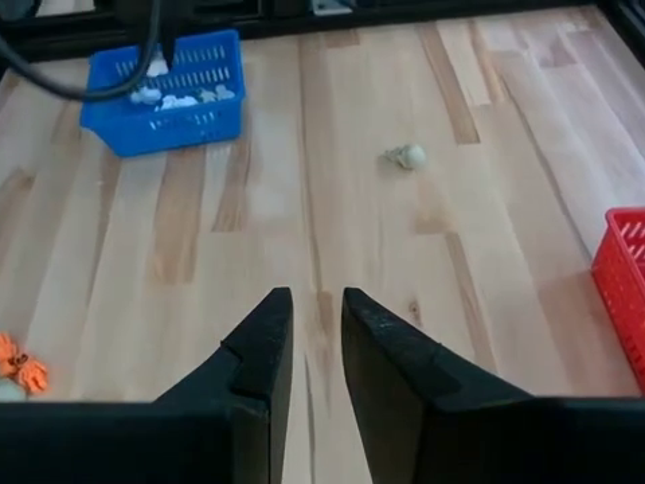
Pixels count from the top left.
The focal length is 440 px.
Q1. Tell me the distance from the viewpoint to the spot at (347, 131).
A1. 43.8cm.

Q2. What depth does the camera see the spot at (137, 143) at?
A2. 41.2cm.

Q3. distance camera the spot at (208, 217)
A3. 38.7cm.

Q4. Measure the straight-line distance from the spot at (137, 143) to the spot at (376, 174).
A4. 23.1cm.

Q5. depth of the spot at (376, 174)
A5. 40.7cm.

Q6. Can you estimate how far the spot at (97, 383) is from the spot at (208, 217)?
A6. 16.2cm.

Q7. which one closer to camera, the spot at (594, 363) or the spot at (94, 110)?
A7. The spot at (594, 363).

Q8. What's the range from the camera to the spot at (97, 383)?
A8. 30.8cm.

